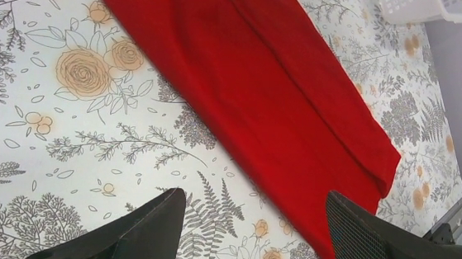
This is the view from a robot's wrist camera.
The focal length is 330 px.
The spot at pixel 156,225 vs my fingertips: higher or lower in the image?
lower

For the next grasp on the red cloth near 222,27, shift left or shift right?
left

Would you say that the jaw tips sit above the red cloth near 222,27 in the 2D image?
no

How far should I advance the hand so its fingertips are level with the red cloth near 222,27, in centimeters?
approximately 23.7 cm

